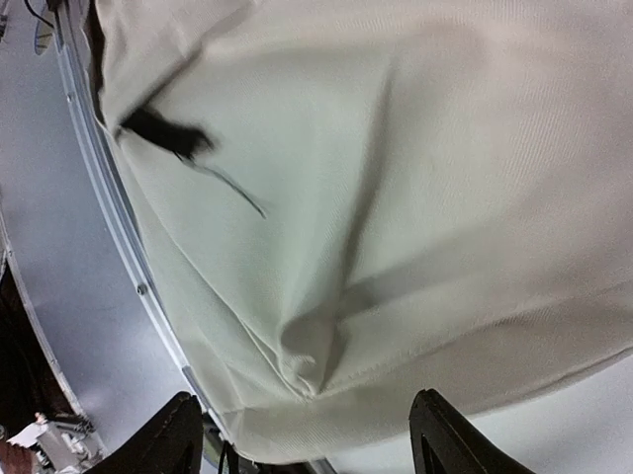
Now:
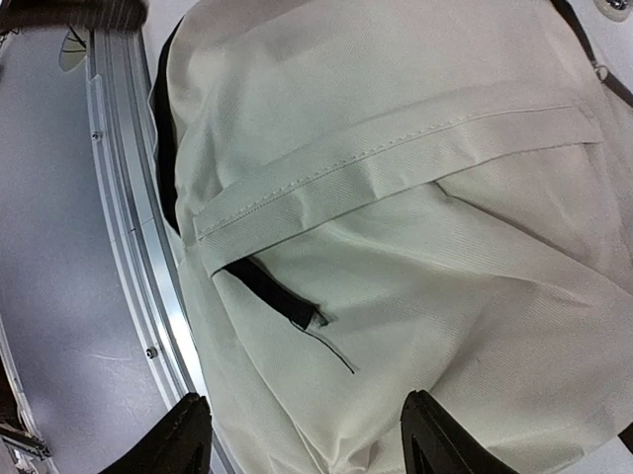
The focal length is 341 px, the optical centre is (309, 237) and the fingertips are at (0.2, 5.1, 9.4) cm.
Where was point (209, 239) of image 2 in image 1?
[111, 106]
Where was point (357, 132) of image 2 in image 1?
out of view
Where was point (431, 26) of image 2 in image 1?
out of view
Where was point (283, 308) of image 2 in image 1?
[169, 143]
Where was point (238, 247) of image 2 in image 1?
[129, 99]
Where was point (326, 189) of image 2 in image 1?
[199, 8]
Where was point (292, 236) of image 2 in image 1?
[178, 69]
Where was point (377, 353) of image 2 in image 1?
[279, 172]
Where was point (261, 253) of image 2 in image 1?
[153, 99]
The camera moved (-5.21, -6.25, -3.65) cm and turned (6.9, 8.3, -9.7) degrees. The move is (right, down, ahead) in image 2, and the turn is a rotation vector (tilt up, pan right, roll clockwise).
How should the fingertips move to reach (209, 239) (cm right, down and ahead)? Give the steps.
Match in image 1: (111, 106)
Lens distortion: too large to triangulate
Depth by eye ≈ 16.2 cm
Right of the camera = (x - centre x) × depth / focal length = (209 - 309) × 16.2 / 341 = -4.8 cm
Down from the camera = (y - centre y) × depth / focal length = (239 - 237) × 16.2 / 341 = 0.1 cm
Offset = (right, down, depth) - fingertips = (-4.8, 0.1, 16.2) - (0.2, 5.1, 9.4) = (-5.0, -5.0, 6.8) cm
Between the fingers? no
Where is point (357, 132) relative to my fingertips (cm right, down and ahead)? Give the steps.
Match in image 1: out of view, so can't triangulate
Depth by eye ≈ 14.6 cm
Right of the camera ≈ 2.1 cm
Down from the camera ≈ -4.7 cm
Offset = (right, down, depth) - fingertips = (2.1, -4.7, 14.6) - (0.2, 5.1, 9.4) = (1.9, -9.8, 5.2) cm
Between the fingers? no
